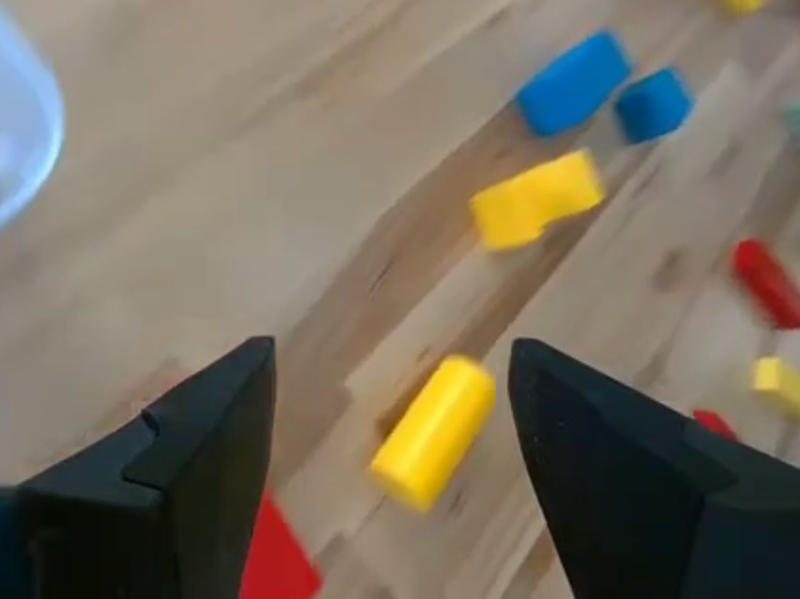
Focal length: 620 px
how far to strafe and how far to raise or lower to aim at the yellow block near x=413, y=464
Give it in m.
right 0.016 m, then down 0.106 m
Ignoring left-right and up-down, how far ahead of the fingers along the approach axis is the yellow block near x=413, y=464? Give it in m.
about 0.109 m
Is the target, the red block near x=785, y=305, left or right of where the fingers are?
right
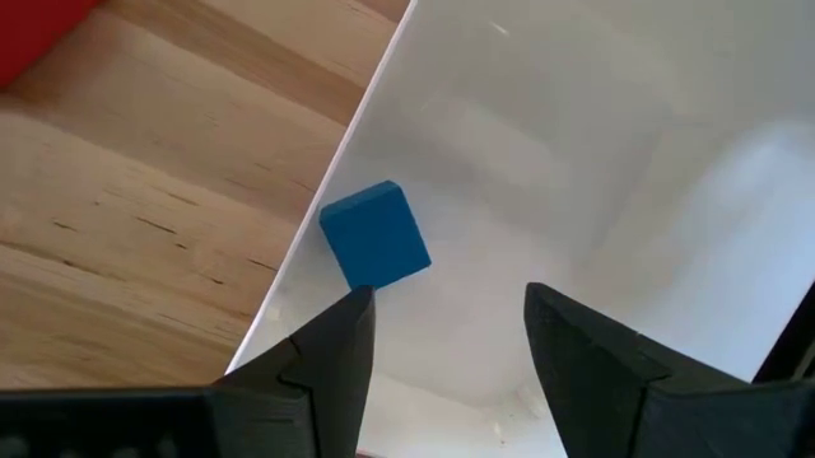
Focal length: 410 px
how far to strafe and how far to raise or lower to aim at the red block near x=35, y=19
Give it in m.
left 0.127 m, then up 0.072 m
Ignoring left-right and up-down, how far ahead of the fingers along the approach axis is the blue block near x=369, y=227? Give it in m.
about 0.039 m
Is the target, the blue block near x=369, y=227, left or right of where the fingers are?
left
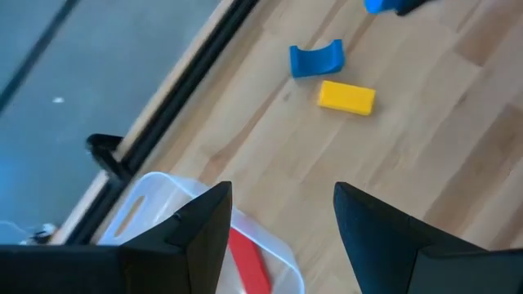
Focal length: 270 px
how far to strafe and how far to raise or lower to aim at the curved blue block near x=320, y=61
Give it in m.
right 0.060 m, then up 0.046 m
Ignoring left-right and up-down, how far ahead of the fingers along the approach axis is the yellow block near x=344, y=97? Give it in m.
about 0.219 m
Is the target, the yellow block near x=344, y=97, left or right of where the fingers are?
right
